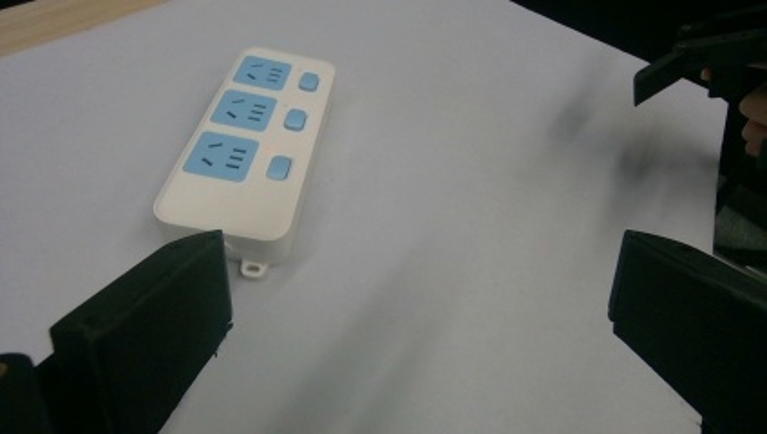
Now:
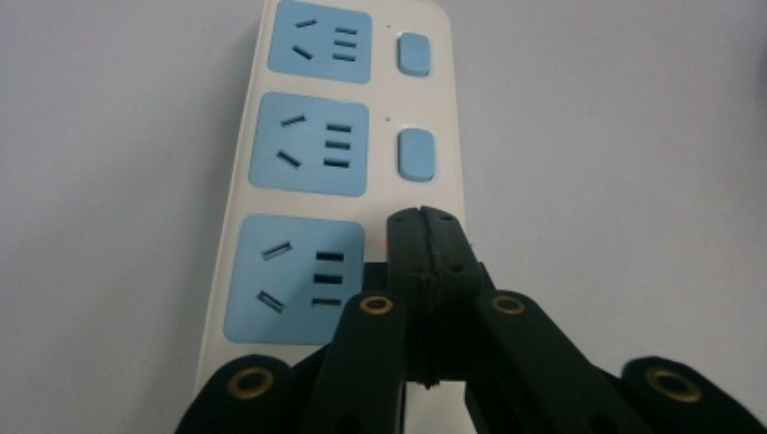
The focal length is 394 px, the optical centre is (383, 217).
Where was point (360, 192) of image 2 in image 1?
[262, 130]
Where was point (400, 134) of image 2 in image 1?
[290, 111]
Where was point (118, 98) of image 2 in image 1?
[159, 97]
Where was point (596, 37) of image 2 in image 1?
[446, 93]
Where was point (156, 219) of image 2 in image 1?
[165, 147]
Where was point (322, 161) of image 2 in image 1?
[247, 117]
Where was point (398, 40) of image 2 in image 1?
[302, 75]
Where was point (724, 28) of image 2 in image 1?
[540, 96]
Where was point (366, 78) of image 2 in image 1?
[280, 89]
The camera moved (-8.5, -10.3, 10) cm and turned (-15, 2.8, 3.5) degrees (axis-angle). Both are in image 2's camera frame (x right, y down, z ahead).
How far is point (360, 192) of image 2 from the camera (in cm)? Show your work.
Match in image 1: (262, 130)
Lens distortion: small
Without the rotation = (262, 130) rotated by (15, -2.8, -3.5) degrees = (218, 19)
Shift in y = 19 - 192 = -173 px
Pixels from centre = 19 - 217 = -198 px
Depth = (focal length * move down - pixels from centre * move ahead) / shift = (394 * (-10.3) - (-198) * 10) / (-173) = (-4058.2 - (-1980)) / (-173) = -2078.2 / (-173) = 12.0 cm
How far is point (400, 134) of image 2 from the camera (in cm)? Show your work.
Match in image 1: (290, 111)
Lens distortion: small
Without the rotation = (290, 111) rotated by (15, -2.8, -3.5) degrees = (247, -6)
Shift in x = 247 - 400 = -153 px
Pixels from centre = 247 - 383 = -136 px
Depth = (focal length * move right - pixels from centre * move ahead) / shift = (394 * (-8.5) - (-136) * 10) / (-153) = (-3349 - (-1360)) / (-153) = -1989 / (-153) = 13.0 cm
